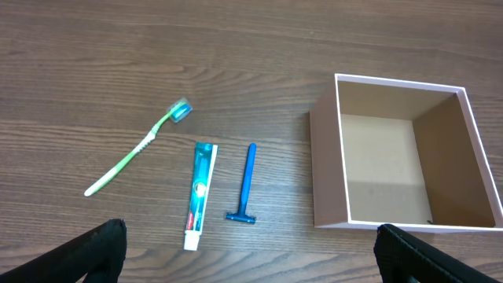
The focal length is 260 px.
Is the gripper to the left or right of the green toothbrush @ (181, 108) in the image?
a: left
b: right
Answer: b
Given the location of the toothpaste tube @ (207, 149), what camera-frame translation (left/right, up/down, forward/back) would bring the green toothbrush @ (181, 108) to it?
a: left: 1.6 inches, up: 2.4 inches, back: 0.6 inches
b: right: 1.6 inches, down: 2.4 inches, back: 0.6 inches
c: left: 1.6 inches, down: 2.4 inches, back: 0.6 inches
d: right: 1.6 inches, up: 2.4 inches, back: 0.6 inches
Answer: b
